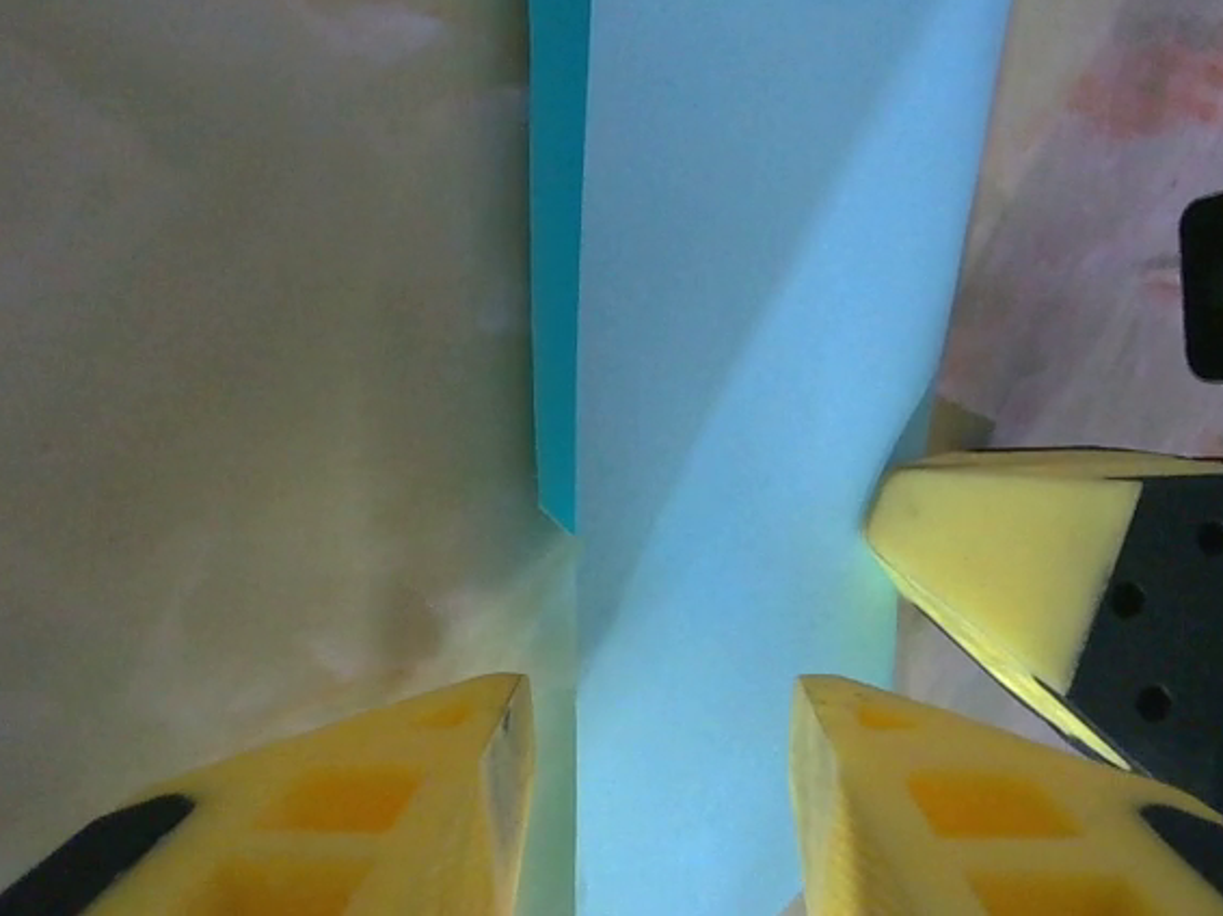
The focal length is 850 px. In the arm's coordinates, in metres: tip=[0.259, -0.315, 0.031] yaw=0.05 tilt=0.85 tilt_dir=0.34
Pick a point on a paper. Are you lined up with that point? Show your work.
Paper: at (662, 744)
Spot straight below the gripper: (557, 605)
Gap right in the image ≈ 0.019 m
Gap up in the image ≈ -0.033 m
Image right, in the arm's axes = (cos(yaw), sin(yaw)) = (cos(0.05), sin(0.05)) = (0.999, 0.050)
Image up, in the arm's axes = (-sin(yaw), cos(yaw)) = (-0.050, 0.999)
Move = gap right × image right + gap up × image up = 0.019 × (0.999, 0.050) + (-0.033) × (-0.050, 0.999) = (0.021, -0.032) m
Goal = tip + move = (0.259, -0.315) + (0.021, -0.032) = (0.280, -0.347) m
Distance to move = √(0.021² + (-0.032)²) = 0.038 m
Lined up (within 0.02 m)? 0.038 ≥ 0.02, so no
